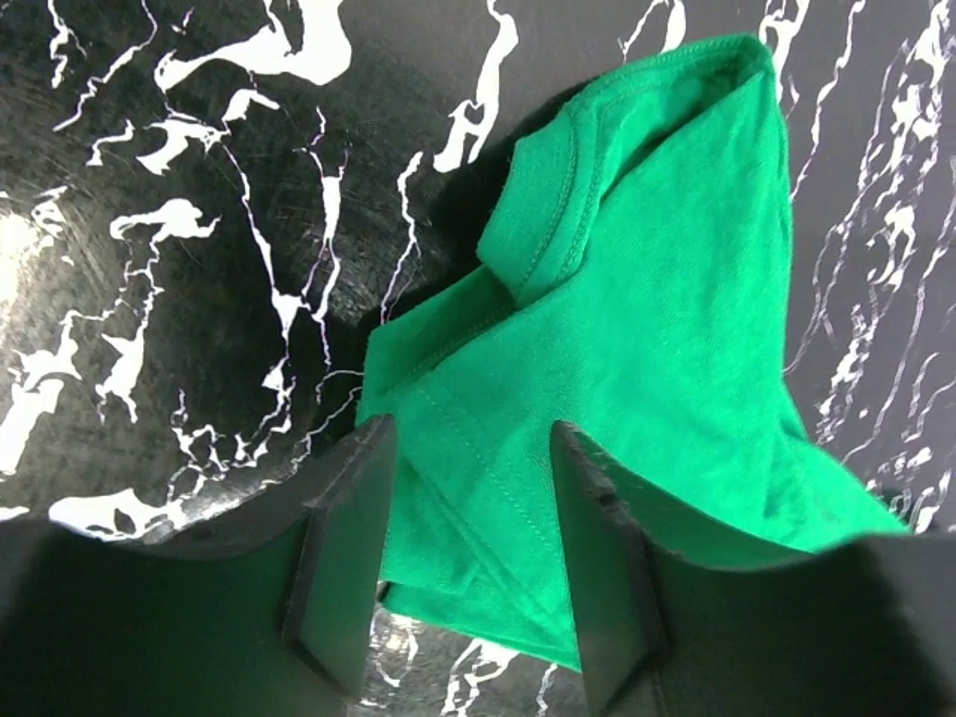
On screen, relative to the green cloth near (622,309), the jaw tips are lower.
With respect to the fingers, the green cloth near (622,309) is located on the right.
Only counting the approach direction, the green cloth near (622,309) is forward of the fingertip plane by 5.0 cm.
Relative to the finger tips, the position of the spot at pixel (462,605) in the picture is lower.
